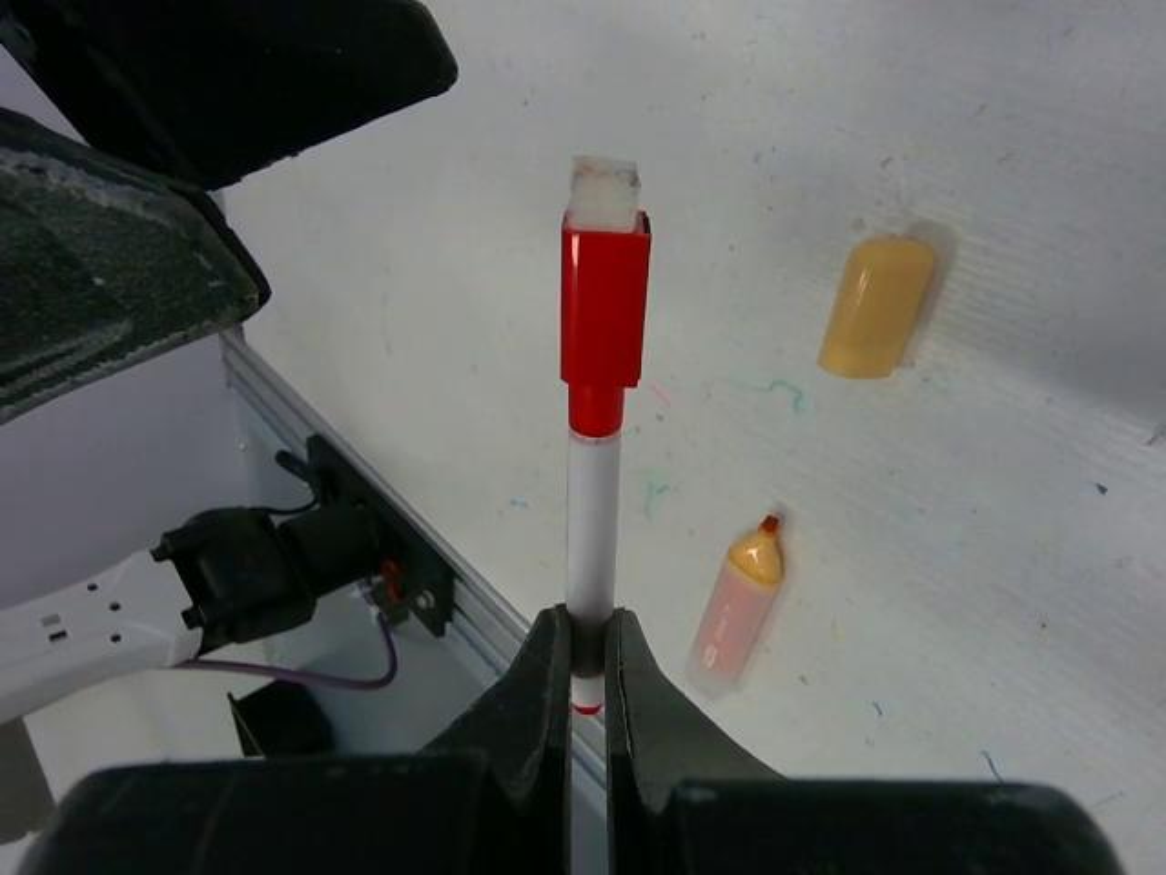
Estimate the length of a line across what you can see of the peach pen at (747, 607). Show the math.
Actual size ~ 2.4 cm
Endpoints: (713, 594), (769, 615)
Size in the image = sqrt((769 - 713)**2 + (615 - 594)**2) = 60 px
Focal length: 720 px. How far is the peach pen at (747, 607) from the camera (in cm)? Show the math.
Distance from the camera = focal length * actual size / size in the image = 720 * 2.4 / 60 = 28.8 cm
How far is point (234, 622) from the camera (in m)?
0.450
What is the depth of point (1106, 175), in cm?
16.7
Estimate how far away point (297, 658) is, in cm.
89.9
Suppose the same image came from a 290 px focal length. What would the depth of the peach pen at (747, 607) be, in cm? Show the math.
Distance from the camera = focal length * actual size / size in the image = 290 * 2.4 / 60 = 11.6 cm
